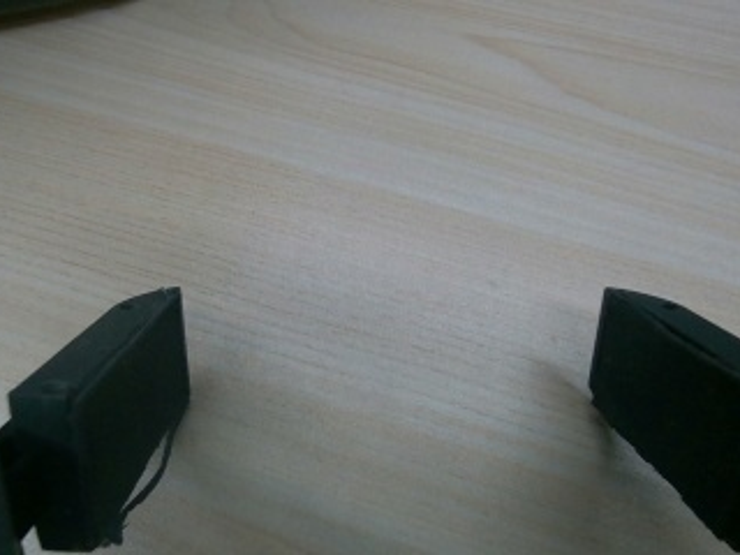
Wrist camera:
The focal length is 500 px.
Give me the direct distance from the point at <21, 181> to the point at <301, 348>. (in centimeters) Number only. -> 8.7
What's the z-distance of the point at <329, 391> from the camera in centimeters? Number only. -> 10.4
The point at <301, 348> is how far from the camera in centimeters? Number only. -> 10.8
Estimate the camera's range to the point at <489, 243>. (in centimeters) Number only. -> 12.4
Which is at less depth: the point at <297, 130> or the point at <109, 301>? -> point at <109, 301>
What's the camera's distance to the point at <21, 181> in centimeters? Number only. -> 12.5
